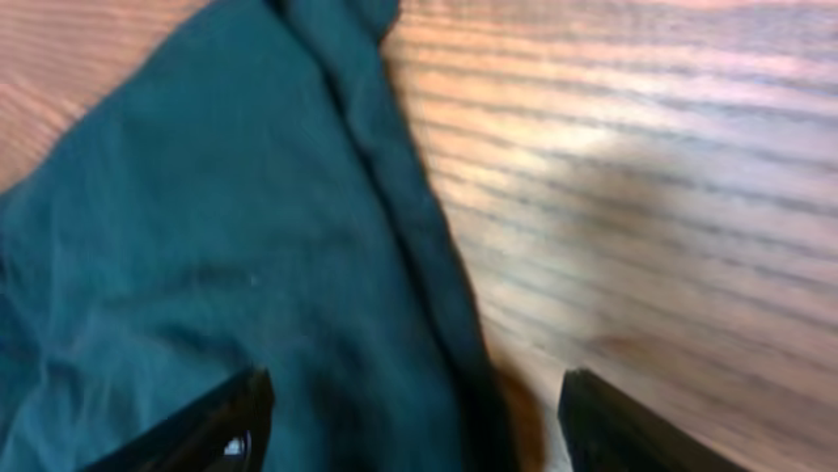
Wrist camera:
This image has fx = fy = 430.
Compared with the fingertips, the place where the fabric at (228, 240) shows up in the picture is higher.
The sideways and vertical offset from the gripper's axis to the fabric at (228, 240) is 6 centimeters to the left and 1 centimeter up.
